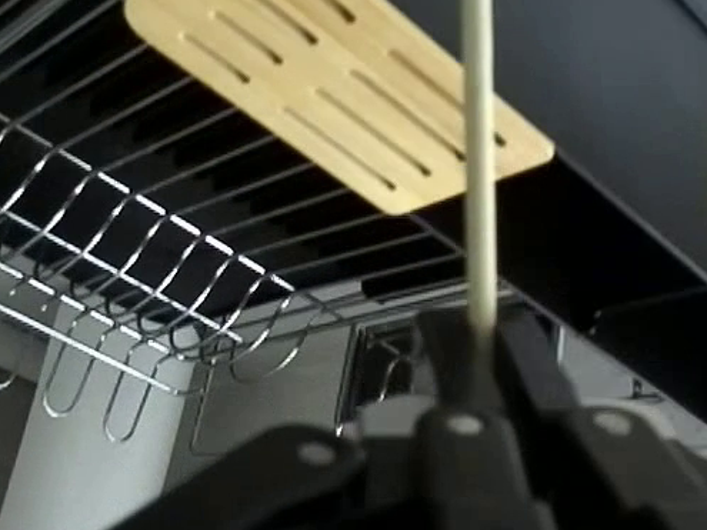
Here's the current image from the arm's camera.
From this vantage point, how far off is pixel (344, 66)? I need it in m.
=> I'd estimate 0.267 meters.
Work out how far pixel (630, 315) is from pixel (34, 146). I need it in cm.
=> Roughly 31.3 centimeters.
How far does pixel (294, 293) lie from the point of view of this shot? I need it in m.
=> That's 0.636 meters.
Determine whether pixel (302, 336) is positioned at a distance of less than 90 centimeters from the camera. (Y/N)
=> Y
